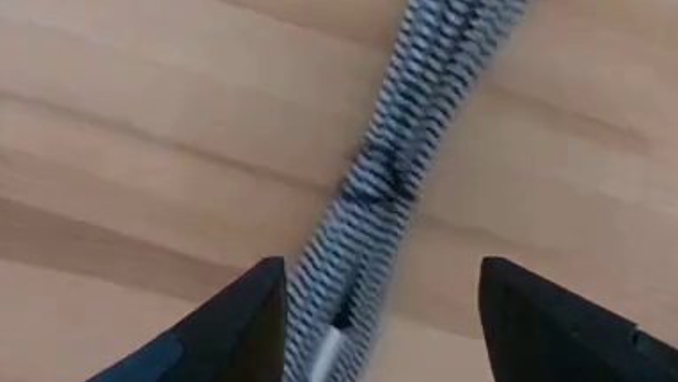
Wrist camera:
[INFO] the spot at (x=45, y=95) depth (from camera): 15 cm.
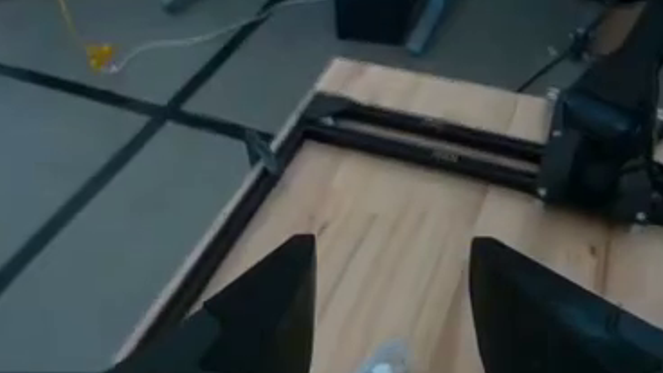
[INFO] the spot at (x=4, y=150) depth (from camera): 218 cm.
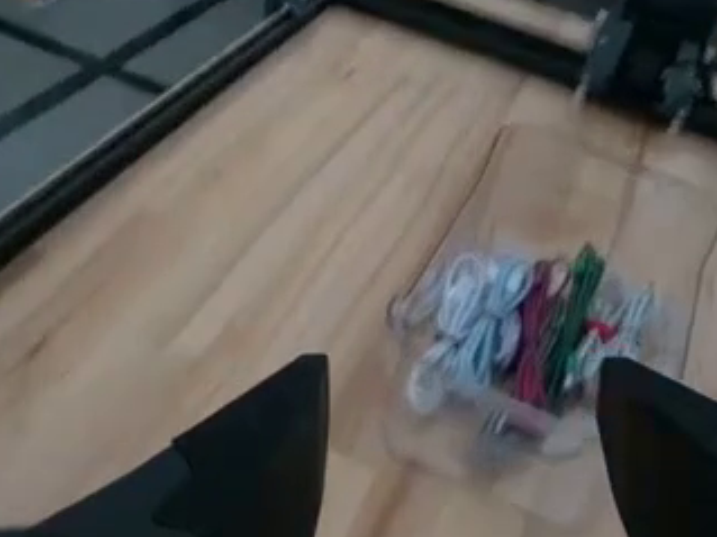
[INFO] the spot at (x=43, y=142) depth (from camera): 198 cm.
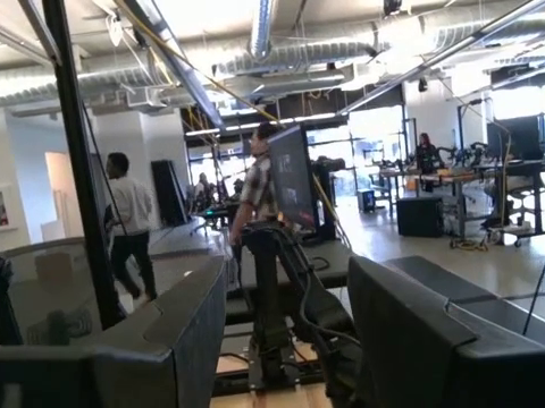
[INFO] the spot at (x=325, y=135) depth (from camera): 605 cm.
